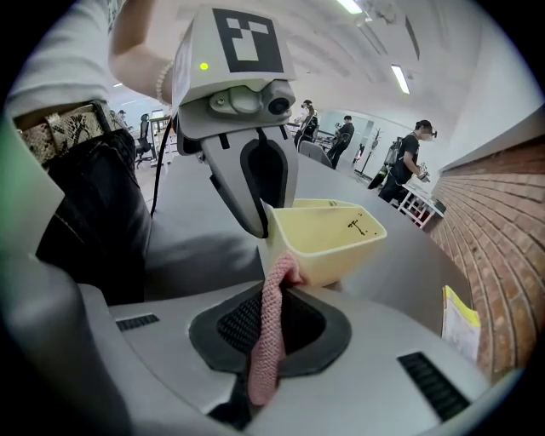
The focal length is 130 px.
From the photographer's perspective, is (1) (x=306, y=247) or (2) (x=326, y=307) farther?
(1) (x=306, y=247)

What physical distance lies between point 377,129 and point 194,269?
5728 mm

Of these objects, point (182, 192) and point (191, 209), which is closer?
point (191, 209)

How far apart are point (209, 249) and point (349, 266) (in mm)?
195

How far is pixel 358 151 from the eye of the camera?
414.1 cm

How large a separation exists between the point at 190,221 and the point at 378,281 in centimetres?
36.4

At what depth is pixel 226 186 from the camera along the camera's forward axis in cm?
9.0

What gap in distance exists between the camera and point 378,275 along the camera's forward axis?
0.611 ft

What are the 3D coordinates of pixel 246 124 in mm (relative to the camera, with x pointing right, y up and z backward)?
(-22, 73, -89)

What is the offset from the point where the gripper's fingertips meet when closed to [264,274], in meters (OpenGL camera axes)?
(-0.006, -0.029, -0.061)

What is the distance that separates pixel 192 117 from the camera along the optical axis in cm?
6.4

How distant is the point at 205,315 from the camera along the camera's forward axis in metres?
0.043

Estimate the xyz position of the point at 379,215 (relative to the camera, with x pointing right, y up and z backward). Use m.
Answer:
(0.360, -0.002, -0.366)

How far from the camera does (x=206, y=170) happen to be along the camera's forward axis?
0.404 meters

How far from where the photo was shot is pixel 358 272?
19.0cm

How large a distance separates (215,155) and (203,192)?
0.260m

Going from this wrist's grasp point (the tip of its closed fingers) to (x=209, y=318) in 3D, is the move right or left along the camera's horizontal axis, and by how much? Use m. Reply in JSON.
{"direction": "left", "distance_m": 0.020}

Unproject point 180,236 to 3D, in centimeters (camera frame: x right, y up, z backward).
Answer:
(-16.1, -3.6, -18.9)

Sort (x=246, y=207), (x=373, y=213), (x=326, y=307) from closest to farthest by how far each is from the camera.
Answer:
(x=326, y=307)
(x=246, y=207)
(x=373, y=213)

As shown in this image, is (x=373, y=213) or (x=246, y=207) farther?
(x=373, y=213)

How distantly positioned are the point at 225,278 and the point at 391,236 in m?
0.423

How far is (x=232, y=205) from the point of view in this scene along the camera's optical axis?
0.328 feet

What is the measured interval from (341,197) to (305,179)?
15.4cm

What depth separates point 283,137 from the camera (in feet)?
0.381

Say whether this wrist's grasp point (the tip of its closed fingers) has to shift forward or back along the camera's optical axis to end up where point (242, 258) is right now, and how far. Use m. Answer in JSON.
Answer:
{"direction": "forward", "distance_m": 0.077}

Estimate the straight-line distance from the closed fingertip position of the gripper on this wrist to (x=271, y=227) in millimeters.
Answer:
43

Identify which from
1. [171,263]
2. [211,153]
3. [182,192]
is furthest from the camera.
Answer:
[182,192]
